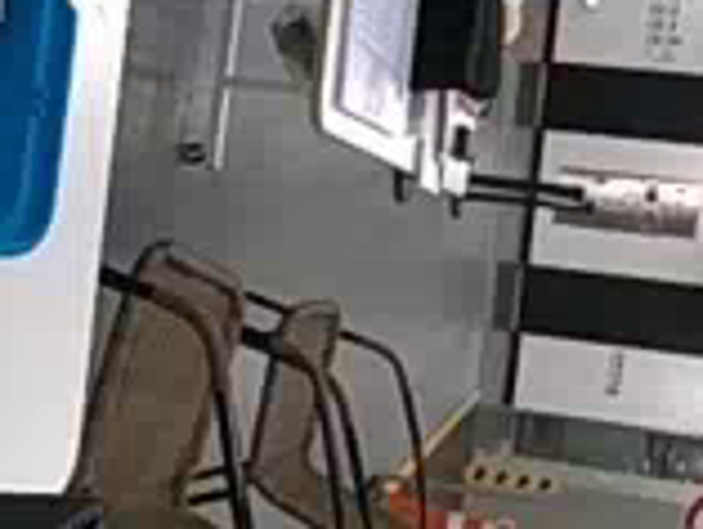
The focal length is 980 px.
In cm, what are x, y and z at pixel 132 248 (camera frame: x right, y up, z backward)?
(-51.0, 4.0, -237.1)

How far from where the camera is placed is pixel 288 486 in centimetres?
213.9

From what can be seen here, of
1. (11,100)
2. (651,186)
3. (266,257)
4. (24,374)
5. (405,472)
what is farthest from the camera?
(651,186)

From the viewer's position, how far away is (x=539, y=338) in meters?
10.650

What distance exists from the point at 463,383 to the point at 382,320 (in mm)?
3304

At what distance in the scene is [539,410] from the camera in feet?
35.132

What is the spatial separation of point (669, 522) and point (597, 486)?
0.651 m

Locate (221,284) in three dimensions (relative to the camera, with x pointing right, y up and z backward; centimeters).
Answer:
(-21.8, -3.3, -171.7)

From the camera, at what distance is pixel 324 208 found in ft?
12.641

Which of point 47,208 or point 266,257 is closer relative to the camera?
point 47,208

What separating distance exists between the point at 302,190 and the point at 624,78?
6.859 m

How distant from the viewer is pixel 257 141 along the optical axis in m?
3.057

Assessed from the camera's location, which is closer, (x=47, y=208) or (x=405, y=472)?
(x=47, y=208)

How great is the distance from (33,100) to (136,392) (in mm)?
1109

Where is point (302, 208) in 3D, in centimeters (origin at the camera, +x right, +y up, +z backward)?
(-16.8, 20.5, -355.7)

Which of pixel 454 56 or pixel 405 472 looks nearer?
pixel 454 56

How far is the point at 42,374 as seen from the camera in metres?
0.634

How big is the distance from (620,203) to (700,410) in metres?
2.437

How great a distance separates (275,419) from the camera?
81.16 inches

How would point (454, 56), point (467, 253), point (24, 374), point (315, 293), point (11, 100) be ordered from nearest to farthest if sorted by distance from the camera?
point (11, 100) < point (24, 374) < point (454, 56) < point (315, 293) < point (467, 253)

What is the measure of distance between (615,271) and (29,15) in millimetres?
10254

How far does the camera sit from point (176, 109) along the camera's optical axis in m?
2.468

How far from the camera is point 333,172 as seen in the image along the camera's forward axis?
3.893m
